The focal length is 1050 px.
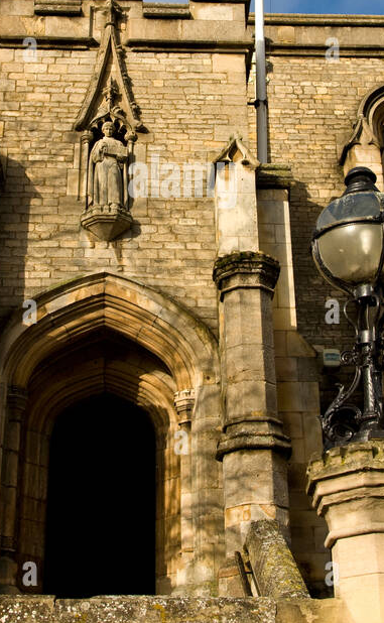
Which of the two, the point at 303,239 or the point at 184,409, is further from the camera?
the point at 303,239

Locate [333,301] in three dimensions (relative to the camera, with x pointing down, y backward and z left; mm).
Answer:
(-149, -15478, -2080)

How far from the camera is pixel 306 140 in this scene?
16711 millimetres

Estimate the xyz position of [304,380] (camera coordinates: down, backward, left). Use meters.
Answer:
(0.78, -12.00, -1.28)

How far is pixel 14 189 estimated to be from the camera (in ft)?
42.2

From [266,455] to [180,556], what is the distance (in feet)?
5.73

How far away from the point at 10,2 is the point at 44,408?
5.75m

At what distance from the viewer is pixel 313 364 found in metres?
12.1

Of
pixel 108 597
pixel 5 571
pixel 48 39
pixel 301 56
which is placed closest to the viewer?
pixel 108 597

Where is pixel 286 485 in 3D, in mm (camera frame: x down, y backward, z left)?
(1775, -10934, -973)

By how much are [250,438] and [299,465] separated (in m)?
0.99

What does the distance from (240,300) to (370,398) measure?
5.60 m

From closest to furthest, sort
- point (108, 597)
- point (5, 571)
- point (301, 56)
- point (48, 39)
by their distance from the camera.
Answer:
point (108, 597) < point (5, 571) < point (48, 39) < point (301, 56)

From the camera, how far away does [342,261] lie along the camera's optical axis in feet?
20.0

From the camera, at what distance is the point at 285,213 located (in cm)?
1292

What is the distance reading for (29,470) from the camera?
40.0 feet

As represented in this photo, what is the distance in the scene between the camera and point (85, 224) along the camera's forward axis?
12.6 metres

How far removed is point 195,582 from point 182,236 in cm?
404

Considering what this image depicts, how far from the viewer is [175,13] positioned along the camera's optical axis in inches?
562

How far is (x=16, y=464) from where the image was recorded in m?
11.7

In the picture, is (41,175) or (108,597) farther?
(41,175)

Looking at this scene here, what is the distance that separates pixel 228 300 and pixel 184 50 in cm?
425

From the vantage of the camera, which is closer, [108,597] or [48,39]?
[108,597]
